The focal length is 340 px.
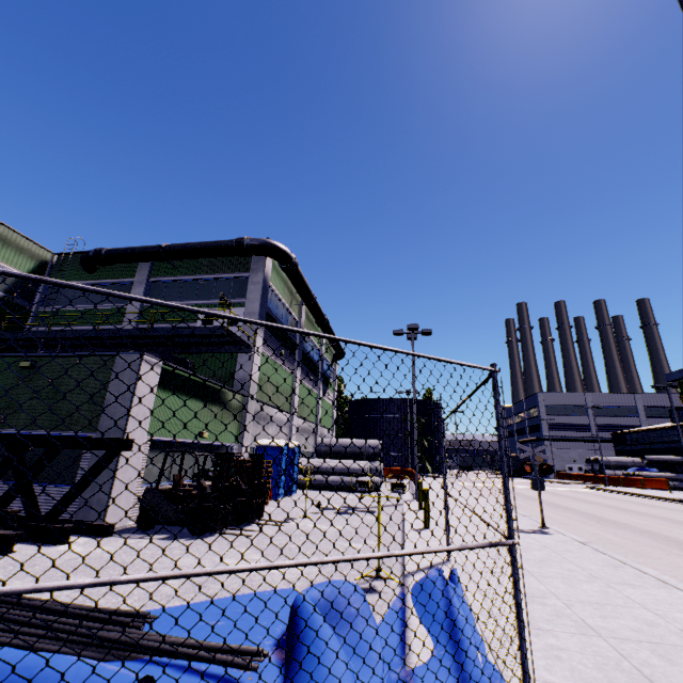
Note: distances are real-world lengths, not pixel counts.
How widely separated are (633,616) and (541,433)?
66803mm

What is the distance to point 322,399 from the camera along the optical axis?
3641 centimetres

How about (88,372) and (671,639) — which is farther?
(88,372)

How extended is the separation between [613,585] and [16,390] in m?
17.1

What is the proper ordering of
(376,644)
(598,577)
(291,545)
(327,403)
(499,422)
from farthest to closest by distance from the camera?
(327,403) → (291,545) → (598,577) → (376,644) → (499,422)

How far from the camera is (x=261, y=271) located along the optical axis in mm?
20797

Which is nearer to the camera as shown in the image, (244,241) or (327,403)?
(244,241)

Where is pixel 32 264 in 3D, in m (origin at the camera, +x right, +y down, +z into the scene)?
(-20.79, -5.21, 22.98)

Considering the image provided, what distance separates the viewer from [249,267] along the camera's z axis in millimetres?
21328

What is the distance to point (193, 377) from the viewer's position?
45.6 feet

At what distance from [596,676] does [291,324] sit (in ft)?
81.0

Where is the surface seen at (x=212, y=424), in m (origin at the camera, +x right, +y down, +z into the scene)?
(-5.75, 3.70, 15.26)

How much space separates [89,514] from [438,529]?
10.3 m

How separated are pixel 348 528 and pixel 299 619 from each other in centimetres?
802

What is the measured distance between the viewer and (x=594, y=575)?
694cm

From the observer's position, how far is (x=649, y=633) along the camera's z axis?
15.1 ft

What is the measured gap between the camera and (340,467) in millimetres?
23906

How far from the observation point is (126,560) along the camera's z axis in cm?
711

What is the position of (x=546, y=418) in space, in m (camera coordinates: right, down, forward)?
(36.02, 13.57, 59.88)

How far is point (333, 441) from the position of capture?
30094mm

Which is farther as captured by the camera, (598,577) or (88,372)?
(88,372)

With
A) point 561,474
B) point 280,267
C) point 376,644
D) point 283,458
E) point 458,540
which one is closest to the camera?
point 376,644

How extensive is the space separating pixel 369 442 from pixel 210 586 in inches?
964
